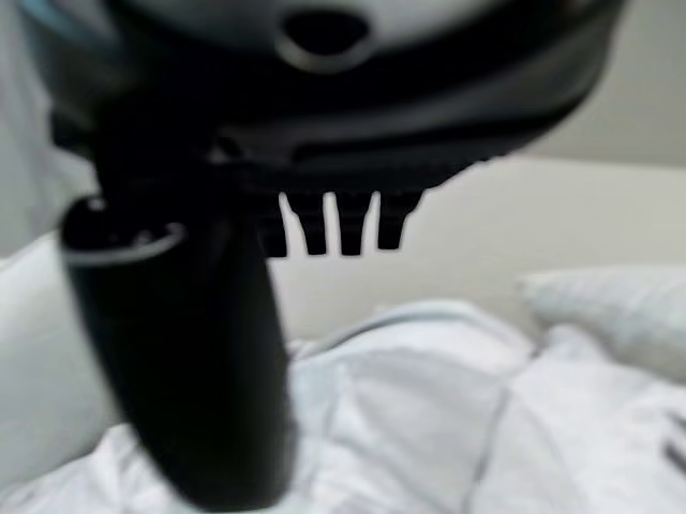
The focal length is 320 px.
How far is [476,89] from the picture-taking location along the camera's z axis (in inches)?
1.96

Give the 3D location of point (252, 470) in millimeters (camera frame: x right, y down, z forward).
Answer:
(-25, 56, 89)

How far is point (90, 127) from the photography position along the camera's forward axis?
0.051 meters

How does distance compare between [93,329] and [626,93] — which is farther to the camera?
[626,93]

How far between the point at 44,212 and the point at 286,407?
1.044 metres

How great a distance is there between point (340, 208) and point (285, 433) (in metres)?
0.085

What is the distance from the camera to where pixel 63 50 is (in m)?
0.045

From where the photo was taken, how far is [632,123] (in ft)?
1.742

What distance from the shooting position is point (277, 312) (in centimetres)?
8.1

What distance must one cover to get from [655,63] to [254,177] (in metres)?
0.733

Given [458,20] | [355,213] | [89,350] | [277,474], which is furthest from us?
[89,350]

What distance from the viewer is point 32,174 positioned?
0.784m

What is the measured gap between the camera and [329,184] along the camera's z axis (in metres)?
0.073

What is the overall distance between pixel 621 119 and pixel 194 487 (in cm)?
73.7

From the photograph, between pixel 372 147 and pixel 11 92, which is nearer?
pixel 372 147

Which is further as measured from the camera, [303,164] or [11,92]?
[11,92]

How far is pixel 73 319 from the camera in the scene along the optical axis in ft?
1.124

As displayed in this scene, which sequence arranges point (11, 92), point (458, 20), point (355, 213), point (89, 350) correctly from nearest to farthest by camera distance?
point (458, 20) < point (355, 213) < point (89, 350) < point (11, 92)

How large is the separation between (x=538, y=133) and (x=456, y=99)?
21mm

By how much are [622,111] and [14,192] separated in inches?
51.97

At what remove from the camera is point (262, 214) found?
93 mm

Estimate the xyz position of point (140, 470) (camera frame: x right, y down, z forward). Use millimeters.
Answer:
(-176, 178, 283)

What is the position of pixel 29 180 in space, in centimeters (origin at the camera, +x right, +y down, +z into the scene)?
(-77.0, -21.5, 79.1)
